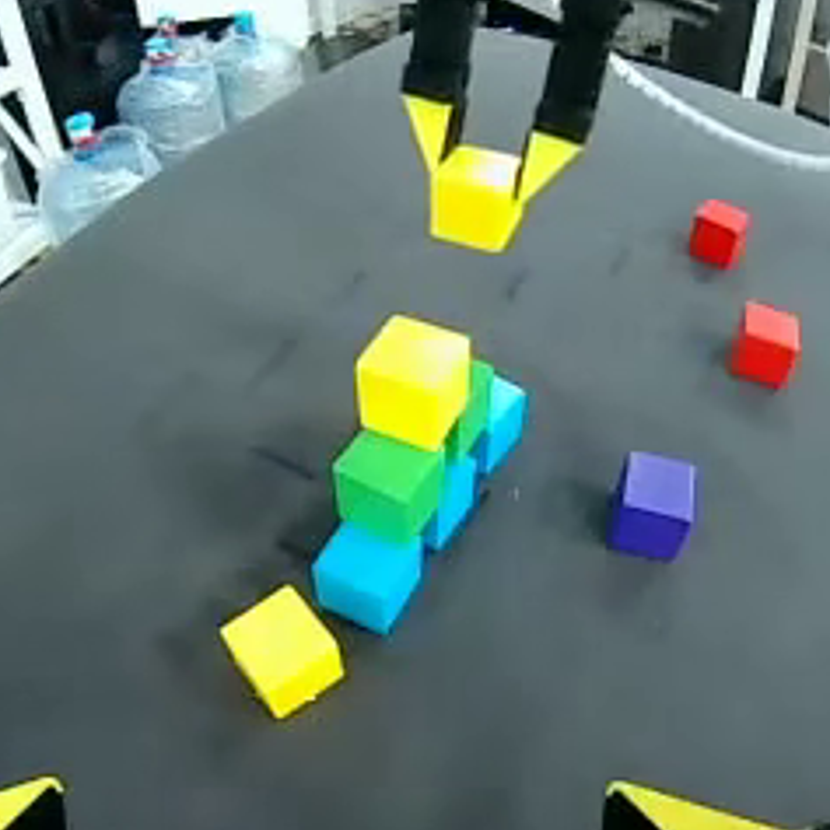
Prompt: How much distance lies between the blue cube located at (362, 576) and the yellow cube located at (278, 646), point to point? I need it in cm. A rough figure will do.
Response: 4 centimetres

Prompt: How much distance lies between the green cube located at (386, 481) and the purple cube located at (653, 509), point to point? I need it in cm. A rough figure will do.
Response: 11 centimetres

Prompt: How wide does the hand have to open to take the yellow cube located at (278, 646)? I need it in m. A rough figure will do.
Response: 0.03 metres

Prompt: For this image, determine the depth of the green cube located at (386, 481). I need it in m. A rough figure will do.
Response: 0.25 metres

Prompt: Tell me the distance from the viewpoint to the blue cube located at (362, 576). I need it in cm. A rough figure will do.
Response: 26 centimetres

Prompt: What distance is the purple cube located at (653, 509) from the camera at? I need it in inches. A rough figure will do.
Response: 11 inches

